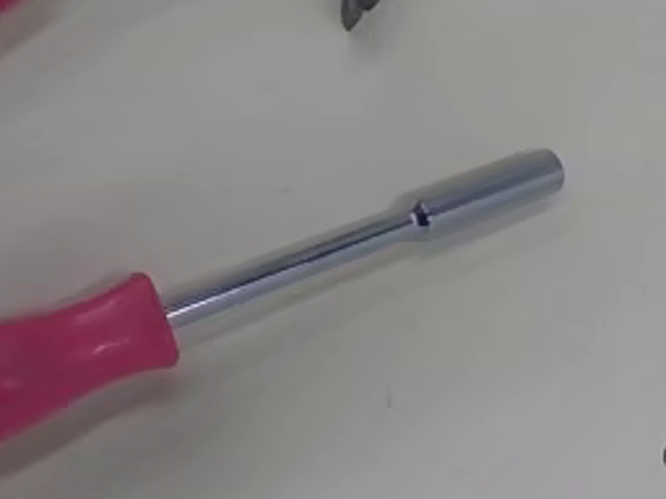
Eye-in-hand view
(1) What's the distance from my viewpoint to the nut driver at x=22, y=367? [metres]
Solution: 0.165 metres
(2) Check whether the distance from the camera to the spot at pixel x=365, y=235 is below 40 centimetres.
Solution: Yes
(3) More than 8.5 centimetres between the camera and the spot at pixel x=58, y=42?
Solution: Yes
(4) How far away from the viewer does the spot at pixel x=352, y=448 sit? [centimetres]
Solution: 19.8 centimetres
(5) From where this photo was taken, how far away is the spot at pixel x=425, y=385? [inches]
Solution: 8.0 inches
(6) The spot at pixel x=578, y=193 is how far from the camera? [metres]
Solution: 0.217 metres
